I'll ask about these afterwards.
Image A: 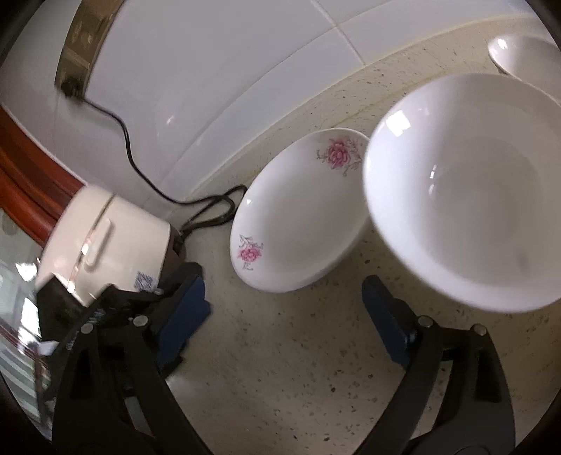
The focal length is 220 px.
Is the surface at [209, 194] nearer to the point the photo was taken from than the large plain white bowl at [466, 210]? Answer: No
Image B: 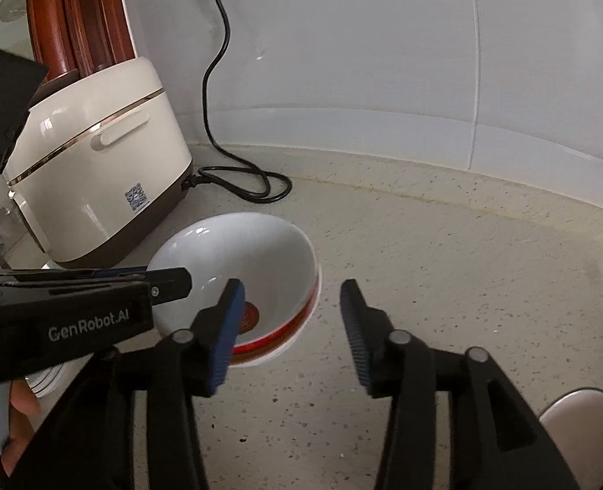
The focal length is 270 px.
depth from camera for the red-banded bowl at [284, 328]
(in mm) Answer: Approximately 136 mm
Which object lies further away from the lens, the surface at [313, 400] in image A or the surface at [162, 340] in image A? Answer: The surface at [313, 400] in image A
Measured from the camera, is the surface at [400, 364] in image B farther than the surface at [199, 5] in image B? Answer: No
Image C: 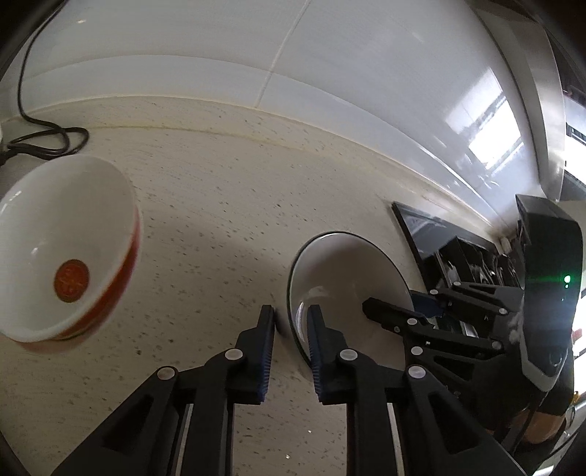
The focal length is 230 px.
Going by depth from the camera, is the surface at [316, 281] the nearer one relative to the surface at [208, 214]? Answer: Yes
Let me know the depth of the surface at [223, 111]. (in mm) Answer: Approximately 237 mm
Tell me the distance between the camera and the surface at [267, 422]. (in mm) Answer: Approximately 114 mm
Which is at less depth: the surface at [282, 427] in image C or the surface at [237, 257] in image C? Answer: The surface at [282, 427] in image C
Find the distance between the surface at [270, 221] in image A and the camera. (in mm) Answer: Approximately 220 mm
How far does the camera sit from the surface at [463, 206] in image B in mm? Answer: Approximately 265 mm
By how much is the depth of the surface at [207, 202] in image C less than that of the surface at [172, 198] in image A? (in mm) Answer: 187 mm
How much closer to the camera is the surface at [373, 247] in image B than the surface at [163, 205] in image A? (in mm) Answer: 148 mm
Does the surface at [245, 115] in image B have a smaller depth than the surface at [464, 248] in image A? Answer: No
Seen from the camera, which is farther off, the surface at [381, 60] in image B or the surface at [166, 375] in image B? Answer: The surface at [381, 60] in image B
